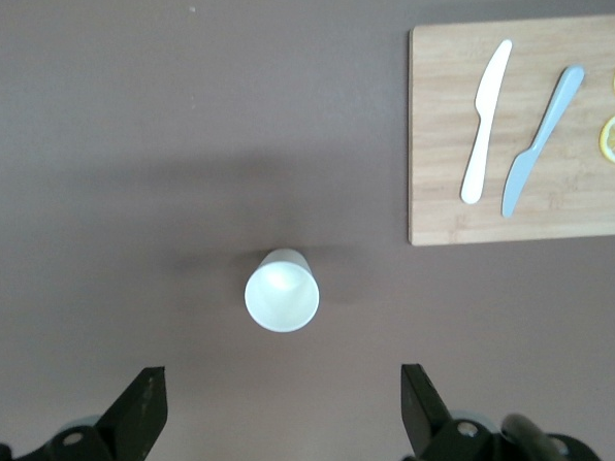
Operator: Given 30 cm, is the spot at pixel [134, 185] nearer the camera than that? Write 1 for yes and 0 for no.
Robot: 0
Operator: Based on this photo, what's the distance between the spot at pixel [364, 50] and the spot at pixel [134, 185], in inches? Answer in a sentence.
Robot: Going straight from the spot at pixel [364, 50] to the spot at pixel [134, 185] covers 11.7 in.
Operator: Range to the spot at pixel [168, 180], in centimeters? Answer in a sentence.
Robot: The camera sees the spot at pixel [168, 180] at a depth of 45.6 cm.
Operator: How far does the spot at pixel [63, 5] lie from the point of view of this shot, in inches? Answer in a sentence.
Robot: Seen from the camera, the spot at pixel [63, 5] lies at a depth of 16.1 in.
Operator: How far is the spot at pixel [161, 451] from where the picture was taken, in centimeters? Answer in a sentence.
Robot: The spot at pixel [161, 451] appears at a camera distance of 55.0 cm.
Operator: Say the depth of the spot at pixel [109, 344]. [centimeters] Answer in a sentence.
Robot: The spot at pixel [109, 344] is at a depth of 50.8 cm.
